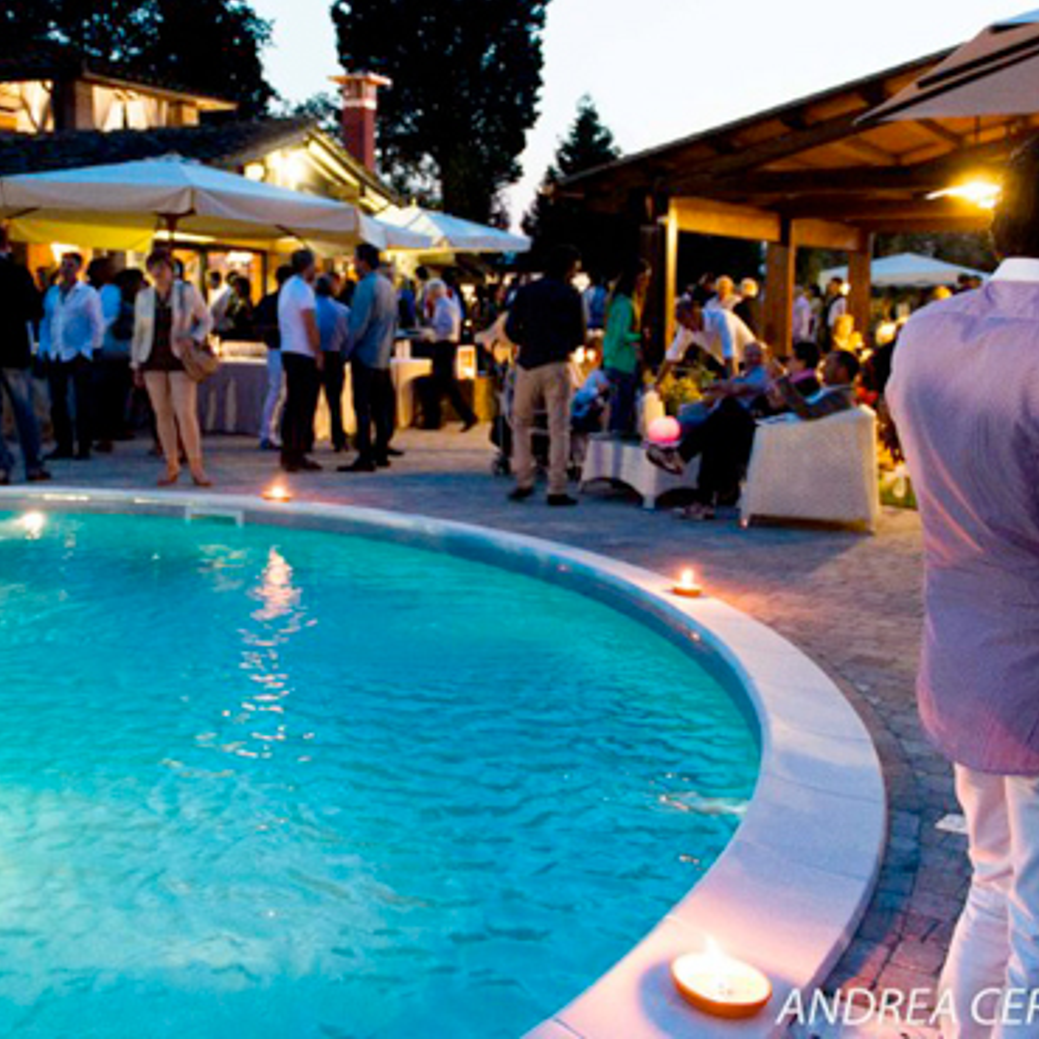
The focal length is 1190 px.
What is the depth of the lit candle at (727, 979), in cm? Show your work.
Edges: (674, 958), (761, 1011)
Physical size ≈ 19.6 cm
Size in pixels = √((761 − 674)² + (1011 − 958)²) = 102 px
Distance from the camera = focal length × physical size / size in pixels = 1190 × 19.6 / 102 = 228.7 cm
